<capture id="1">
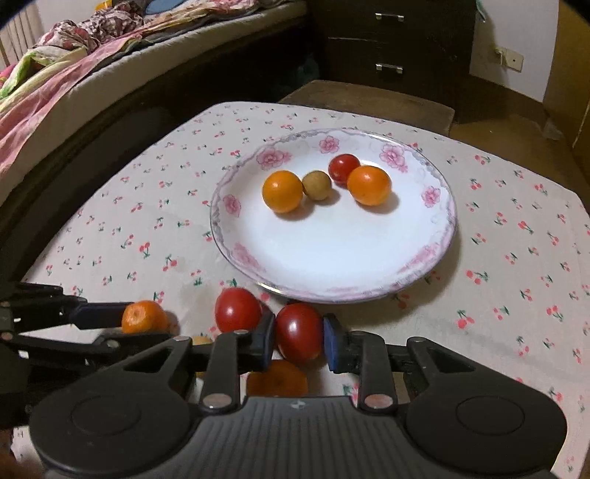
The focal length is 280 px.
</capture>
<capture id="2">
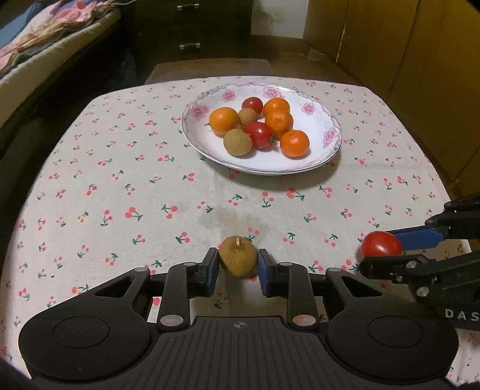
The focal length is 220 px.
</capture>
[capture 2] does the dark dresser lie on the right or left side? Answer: left
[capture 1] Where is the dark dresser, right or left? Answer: right
